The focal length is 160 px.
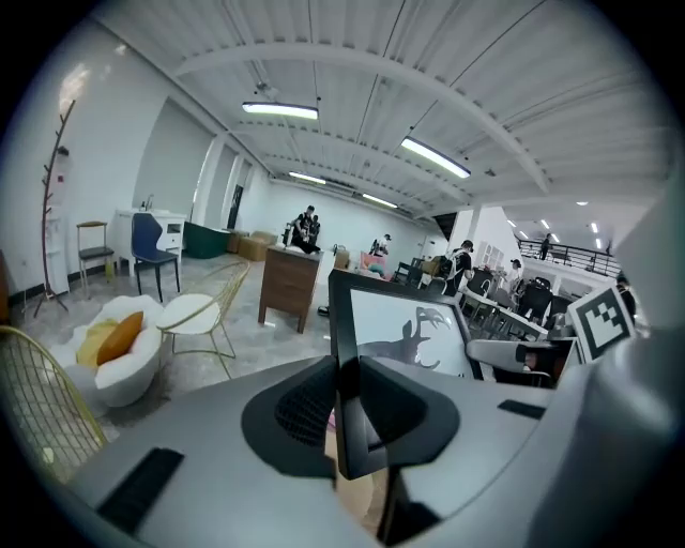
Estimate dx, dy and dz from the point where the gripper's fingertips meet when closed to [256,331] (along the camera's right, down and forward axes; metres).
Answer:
(-0.804, 0.448, 1.214)

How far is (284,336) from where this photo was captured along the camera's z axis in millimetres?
1380

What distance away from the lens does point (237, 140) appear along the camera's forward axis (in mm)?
2781

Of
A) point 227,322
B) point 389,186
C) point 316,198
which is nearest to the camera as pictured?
point 227,322

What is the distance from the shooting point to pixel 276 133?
2.576 m

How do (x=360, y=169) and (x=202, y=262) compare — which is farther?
(x=360, y=169)

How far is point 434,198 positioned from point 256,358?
16.389 ft

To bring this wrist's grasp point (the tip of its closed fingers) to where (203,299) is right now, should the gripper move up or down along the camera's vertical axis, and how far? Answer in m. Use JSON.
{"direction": "down", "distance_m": 0.079}

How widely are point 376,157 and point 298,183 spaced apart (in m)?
2.909

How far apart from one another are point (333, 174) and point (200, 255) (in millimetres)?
3868

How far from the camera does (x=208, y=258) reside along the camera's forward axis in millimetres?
2625

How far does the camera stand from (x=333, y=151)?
10.145ft

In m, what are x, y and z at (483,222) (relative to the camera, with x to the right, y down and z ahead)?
(3.283, -1.281, 3.027)

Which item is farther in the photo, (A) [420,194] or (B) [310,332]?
(A) [420,194]

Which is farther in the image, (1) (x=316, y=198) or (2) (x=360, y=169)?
(1) (x=316, y=198)

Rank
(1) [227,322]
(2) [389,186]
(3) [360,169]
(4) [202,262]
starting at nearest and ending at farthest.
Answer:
(1) [227,322] < (4) [202,262] < (3) [360,169] < (2) [389,186]

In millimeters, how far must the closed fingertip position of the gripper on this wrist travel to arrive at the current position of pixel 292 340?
1440

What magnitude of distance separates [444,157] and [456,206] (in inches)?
81.13

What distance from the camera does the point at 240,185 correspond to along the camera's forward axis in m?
3.867

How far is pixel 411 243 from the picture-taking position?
17.012 ft

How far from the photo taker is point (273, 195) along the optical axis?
4.829 metres

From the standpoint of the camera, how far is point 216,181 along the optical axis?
9.630 ft

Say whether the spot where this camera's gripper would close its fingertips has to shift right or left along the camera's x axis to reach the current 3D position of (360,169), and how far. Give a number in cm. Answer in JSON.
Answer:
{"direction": "right", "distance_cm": 40.3}

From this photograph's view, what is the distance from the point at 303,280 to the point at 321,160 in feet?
12.482

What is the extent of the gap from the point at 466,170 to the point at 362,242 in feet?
11.866

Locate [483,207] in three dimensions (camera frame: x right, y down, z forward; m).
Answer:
(2.869, -1.429, 2.583)

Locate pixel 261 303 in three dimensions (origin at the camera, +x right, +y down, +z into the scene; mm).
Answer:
(-759, 252, 1387)
